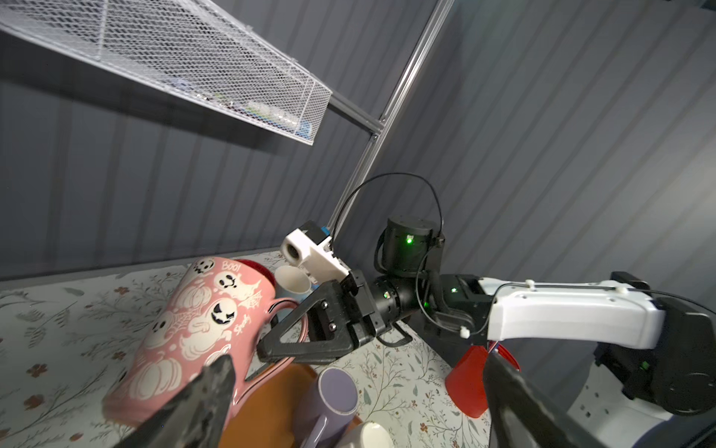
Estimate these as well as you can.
what is distance of the point at <377, 367> to the camera
Answer in a sentence. -> The camera is separated from the point at <377, 367> by 59.6 centimeters.
I need to know if the point at <506, 102> is closer than 86 centimeters to the camera. Yes or no? -> Yes.
Pick the nearer of the point at <487, 31> and the point at <214, 400>. Answer in a sentence. -> From the camera's viewpoint, the closer of the point at <487, 31> and the point at <214, 400> is the point at <214, 400>.
What's the camera depth reading for the point at <483, 268>? Answer in a sentence. -> From the viewpoint of this photo, the point at <483, 268> is 72.6 centimeters away.
In this picture, how far from the camera is the point at <320, 57>? Answer in a sentence. -> The distance from the camera to the point at <320, 57> is 57.0 centimeters.
depth from camera for the point at <455, 379>
Answer in a sentence. -> Looking through the camera, the point at <455, 379> is about 63.6 centimeters away.
How far is it from the point at <455, 379> over to the point at <377, 367>? Answer in a sentence. -> The actual distance between the point at <455, 379> and the point at <377, 367> is close to 21.1 centimeters.
